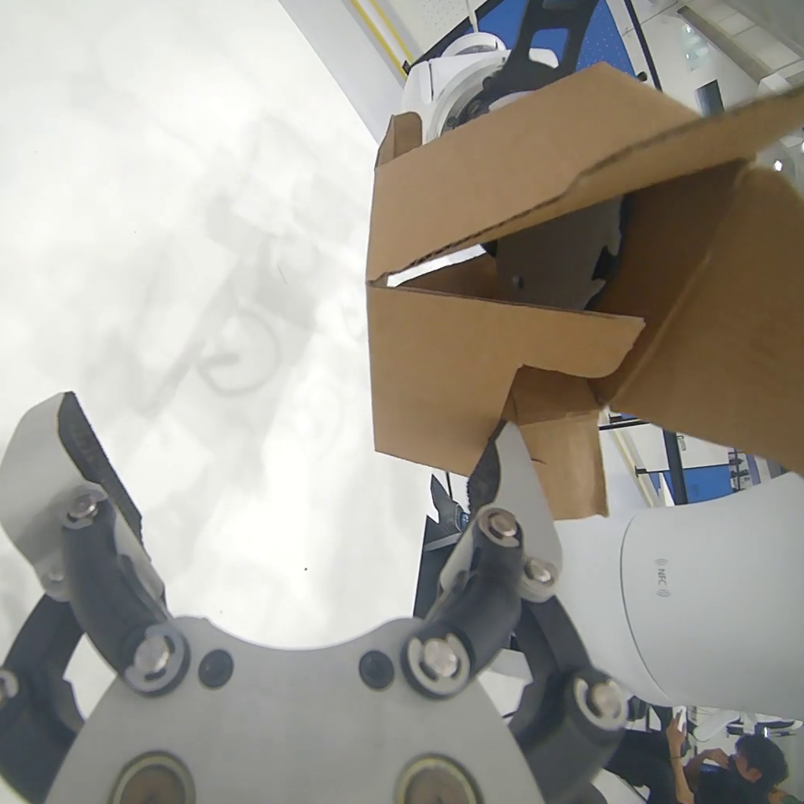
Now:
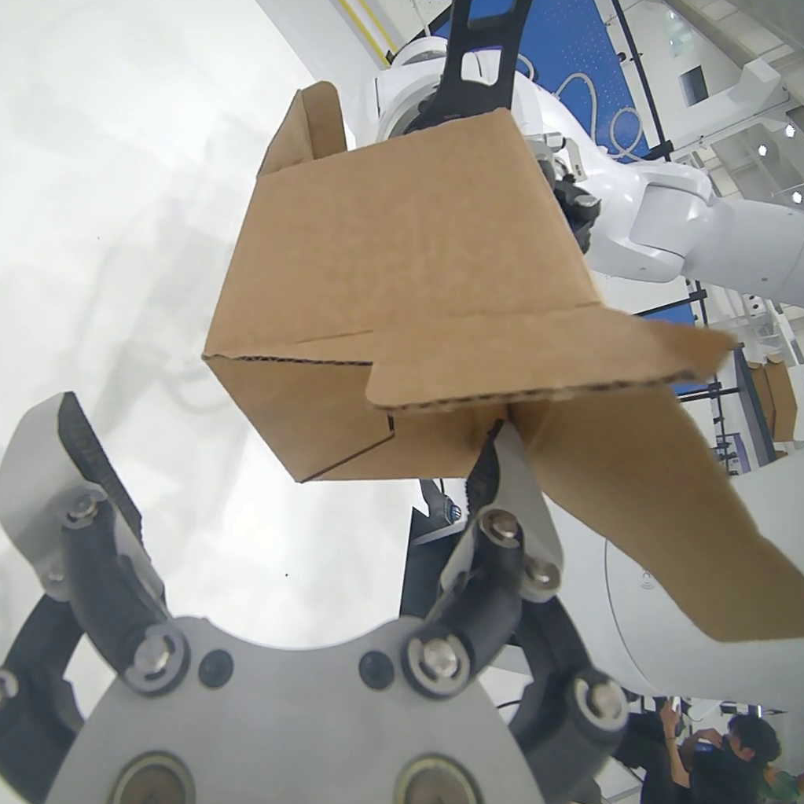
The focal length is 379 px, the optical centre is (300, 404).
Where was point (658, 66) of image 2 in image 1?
[674, 79]
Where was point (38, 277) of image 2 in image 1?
[72, 271]
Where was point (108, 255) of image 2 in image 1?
[139, 253]
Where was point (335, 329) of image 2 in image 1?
moved
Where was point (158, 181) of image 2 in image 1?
[187, 182]
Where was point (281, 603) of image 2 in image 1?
[297, 601]
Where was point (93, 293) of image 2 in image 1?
[123, 289]
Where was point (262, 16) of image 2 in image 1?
[287, 25]
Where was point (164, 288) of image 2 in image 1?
[191, 286]
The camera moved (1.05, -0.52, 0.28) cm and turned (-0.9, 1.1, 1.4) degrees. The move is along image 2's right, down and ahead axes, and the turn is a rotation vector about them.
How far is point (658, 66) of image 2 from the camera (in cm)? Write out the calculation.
Same point in image 1: (674, 79)
Lens distortion: too large to triangulate
Depth by eye ≈ 329.1 cm
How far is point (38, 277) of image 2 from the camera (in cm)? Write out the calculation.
Same point in image 1: (72, 271)
Lens distortion: too large to triangulate
Depth by eye ≈ 21.5 cm
